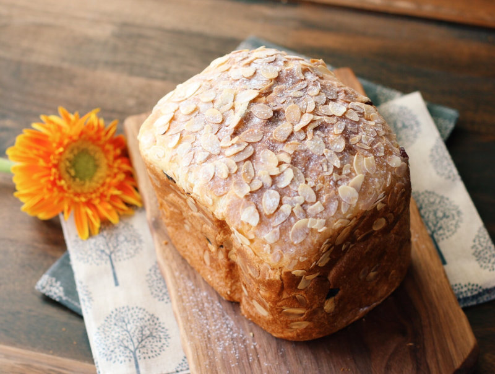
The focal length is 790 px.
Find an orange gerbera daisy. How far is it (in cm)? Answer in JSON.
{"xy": [73, 170], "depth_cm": 58.4}
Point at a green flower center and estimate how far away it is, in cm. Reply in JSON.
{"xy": [83, 166], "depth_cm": 58.7}
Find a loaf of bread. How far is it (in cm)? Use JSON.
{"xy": [282, 191], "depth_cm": 47.1}
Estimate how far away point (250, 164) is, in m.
0.479
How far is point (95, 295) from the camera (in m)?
0.570
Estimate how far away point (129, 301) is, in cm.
56.9
